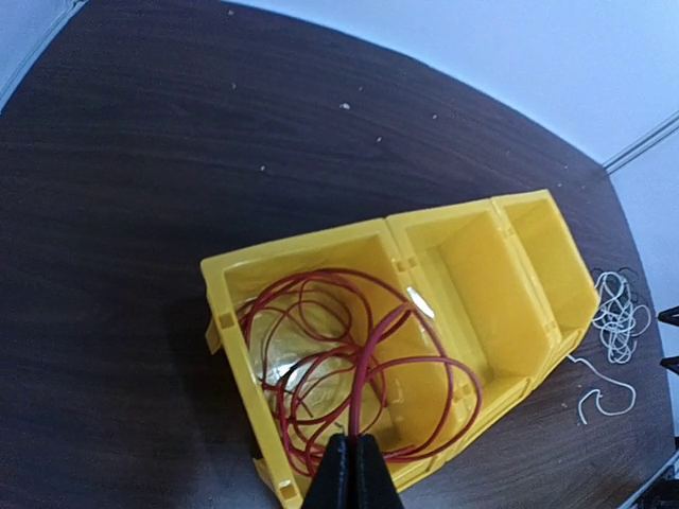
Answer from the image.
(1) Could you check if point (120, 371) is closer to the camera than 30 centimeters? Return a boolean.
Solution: True
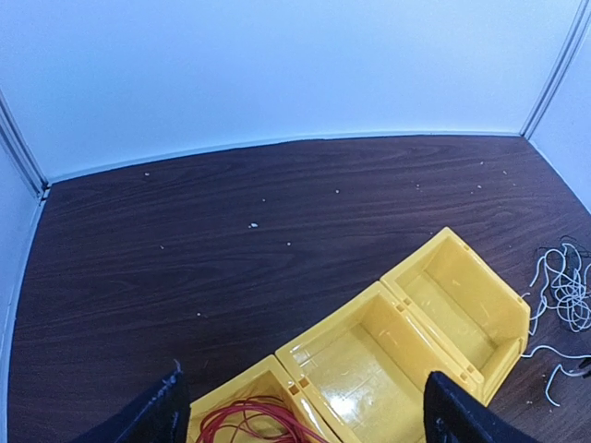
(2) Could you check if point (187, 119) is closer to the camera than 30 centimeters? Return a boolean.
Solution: False
